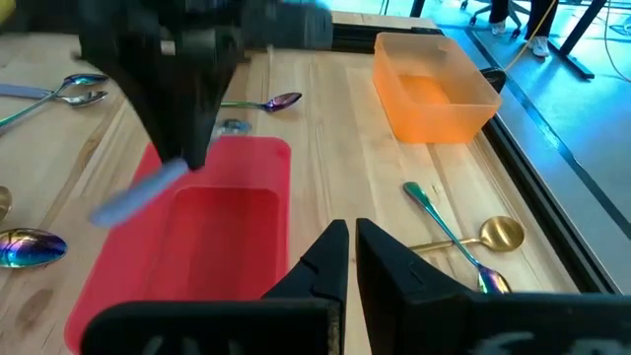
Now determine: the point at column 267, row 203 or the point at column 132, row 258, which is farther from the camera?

The point at column 267, row 203

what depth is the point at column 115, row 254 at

22.9 cm

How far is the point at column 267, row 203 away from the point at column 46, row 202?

21.2 cm

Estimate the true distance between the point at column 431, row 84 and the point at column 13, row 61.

62.2 cm

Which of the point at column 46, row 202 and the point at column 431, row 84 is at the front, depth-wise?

The point at column 46, row 202

